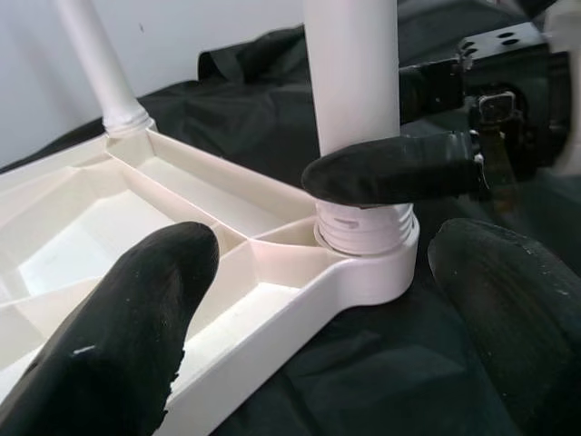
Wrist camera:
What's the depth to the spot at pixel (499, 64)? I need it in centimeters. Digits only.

13.8

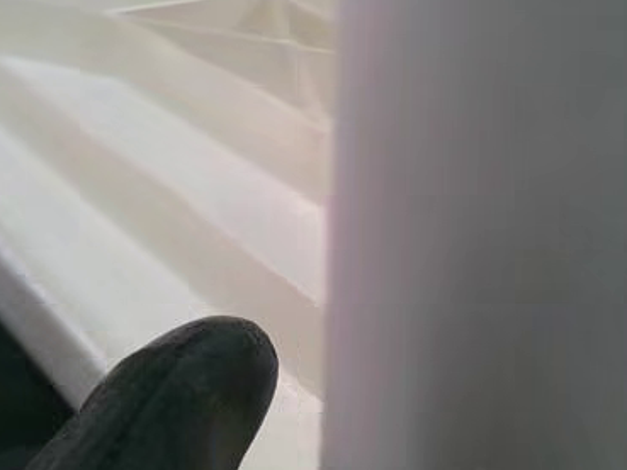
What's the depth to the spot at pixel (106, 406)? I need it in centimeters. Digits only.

7.0

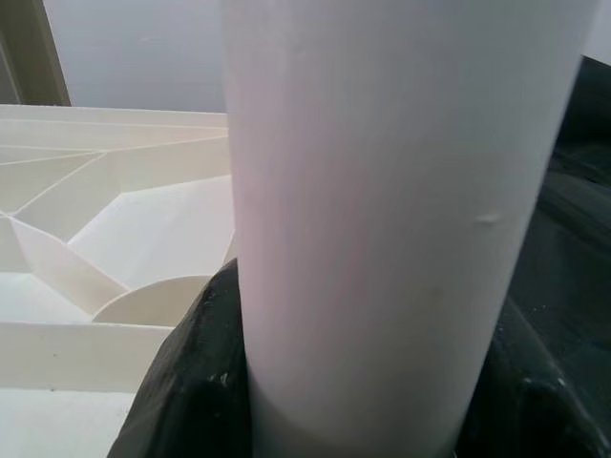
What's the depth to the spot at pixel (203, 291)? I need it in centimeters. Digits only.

7.1

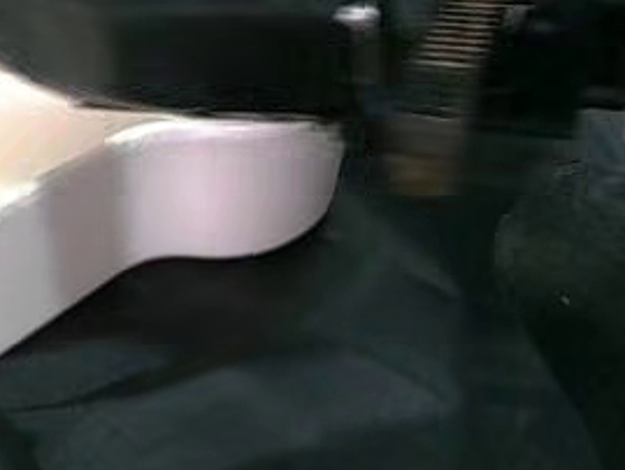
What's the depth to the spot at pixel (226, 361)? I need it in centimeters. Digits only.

17.0

